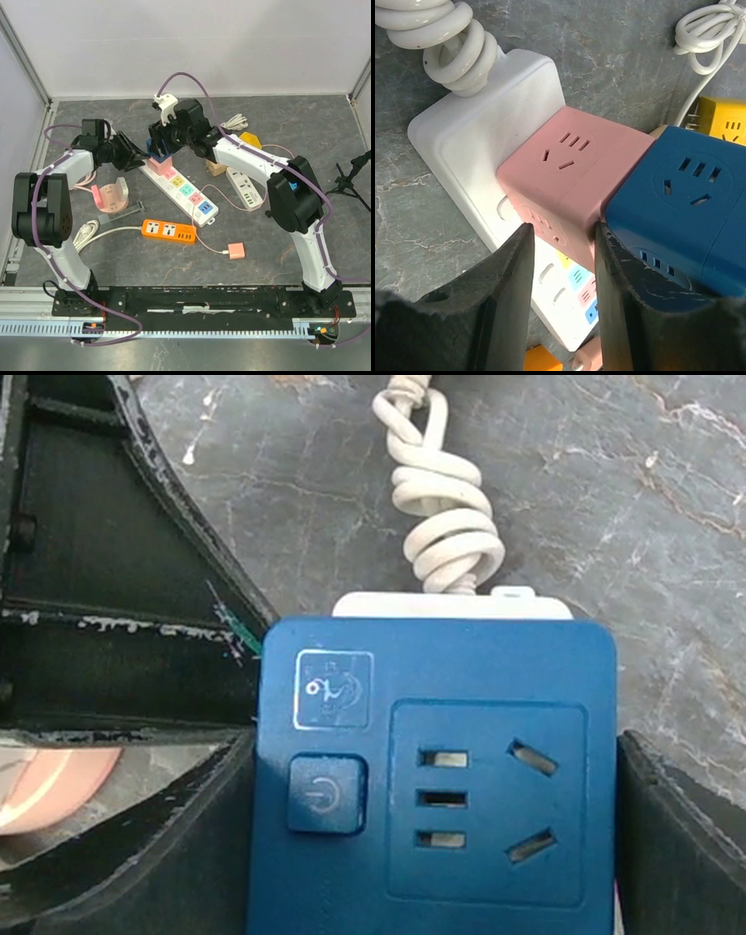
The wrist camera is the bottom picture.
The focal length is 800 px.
Q: Say the depth of point (705, 622). A rough figure will do.
A: 257 millimetres
Q: what is the distance from camera to point (139, 589) minus the distance to the blue cube plug at pixel (435, 802)
A rough figure will do.
A: 39 millimetres
Q: camera to point (17, 740) distance pls
A rough figure will do.
A: 153 millimetres
Q: What's the distance to point (726, 761) from the camera position? A rough figure will do.
A: 249 millimetres
Q: Pick the nearer of point (499, 865) and point (34, 461).
A: point (499, 865)
